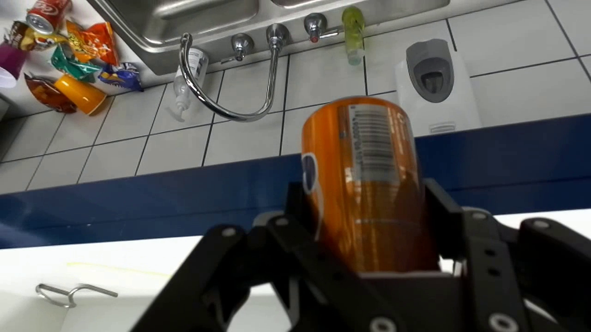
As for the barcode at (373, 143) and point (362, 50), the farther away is point (362, 50).
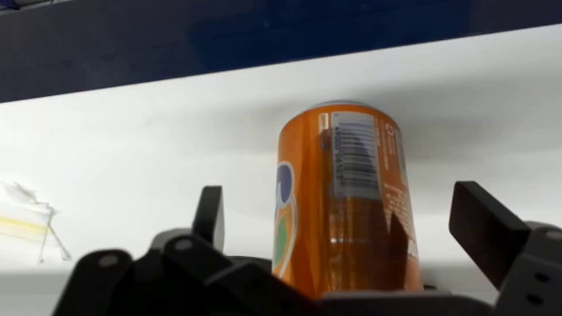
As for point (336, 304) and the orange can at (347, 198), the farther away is the orange can at (347, 198).
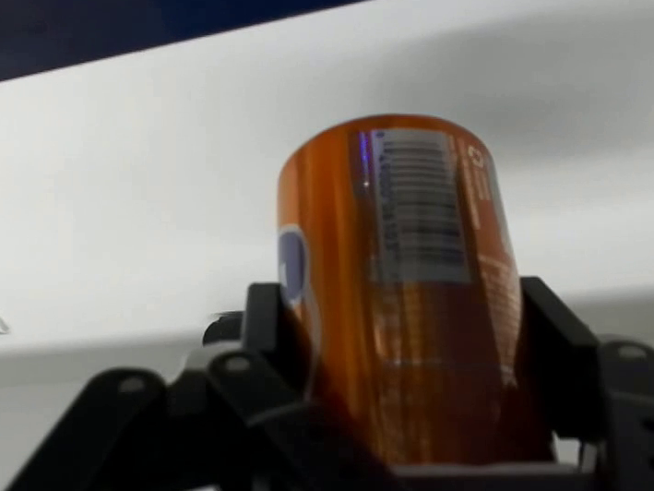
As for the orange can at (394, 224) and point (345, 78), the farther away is point (345, 78).
